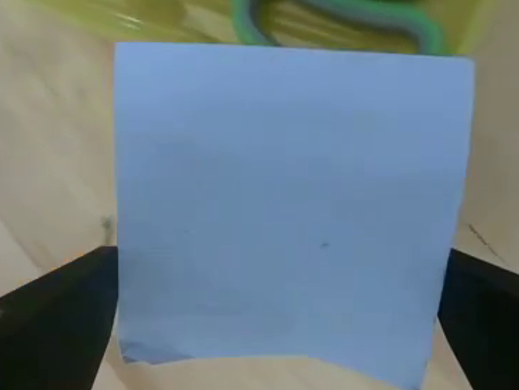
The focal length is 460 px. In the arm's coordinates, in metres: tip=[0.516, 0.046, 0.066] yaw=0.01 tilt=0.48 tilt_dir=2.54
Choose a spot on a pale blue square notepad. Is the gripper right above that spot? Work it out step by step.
Pale blue square notepad: at (291, 204)
Where the gripper would land: (279, 264)
Offset right in the image ≈ 0.006 m
Offset up in the image ≈ 0.016 m
Image right, in the arm's axes = (cos(yaw), sin(yaw)) = (cos(0.01), sin(0.01)) = (1.000, 0.010)
Image up, in the arm's axes = (-sin(yaw), cos(yaw)) = (-0.010, 1.000)
Move = offset right × image right + offset up × image up = 0.006 × (1.000, 0.010) + 0.016 × (-0.010, 1.000) = (0.006, 0.016) m
New position = tip + move = (0.516, 0.046) + (0.006, 0.016) = (0.522, 0.062) m
Distance to move = √(0.006² + 0.016²) = 0.017 m
Lined up (within 0.02 m)? 0.017 < 0.02, so yes
